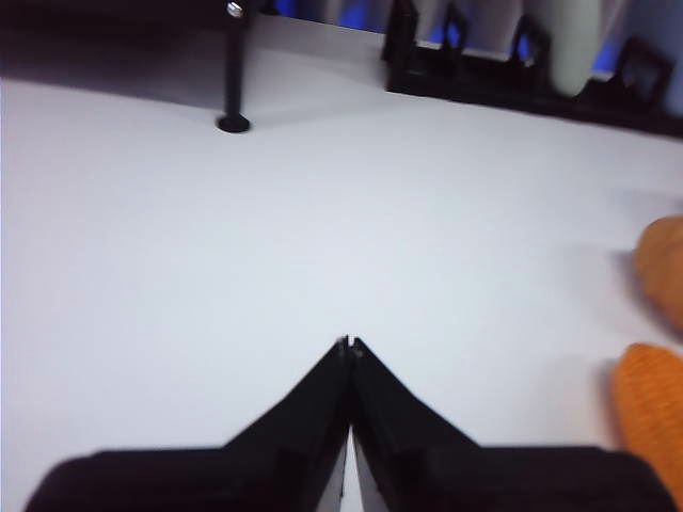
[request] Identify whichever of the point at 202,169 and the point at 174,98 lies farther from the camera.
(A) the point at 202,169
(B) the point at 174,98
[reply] (B) the point at 174,98
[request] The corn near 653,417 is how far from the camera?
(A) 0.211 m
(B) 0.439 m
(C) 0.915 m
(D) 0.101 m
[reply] (A) 0.211 m
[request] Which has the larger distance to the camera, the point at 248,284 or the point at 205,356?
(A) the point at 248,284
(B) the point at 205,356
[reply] (A) the point at 248,284
